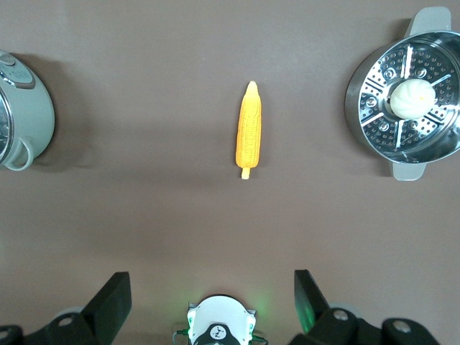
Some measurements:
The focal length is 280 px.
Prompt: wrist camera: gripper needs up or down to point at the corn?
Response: up

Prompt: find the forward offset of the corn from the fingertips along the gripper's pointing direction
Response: 412 mm

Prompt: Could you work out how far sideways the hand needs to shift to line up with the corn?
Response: right 51 mm

